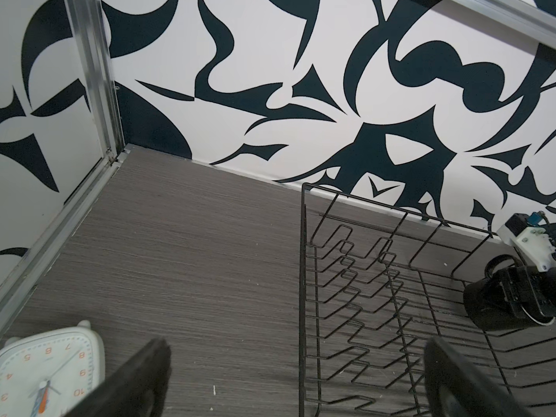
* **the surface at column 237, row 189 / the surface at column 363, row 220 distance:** 29.3 centimeters
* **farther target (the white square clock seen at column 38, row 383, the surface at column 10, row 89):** the surface at column 10, row 89
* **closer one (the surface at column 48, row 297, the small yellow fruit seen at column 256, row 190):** no small yellow fruit in view
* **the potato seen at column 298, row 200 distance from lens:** potato not visible
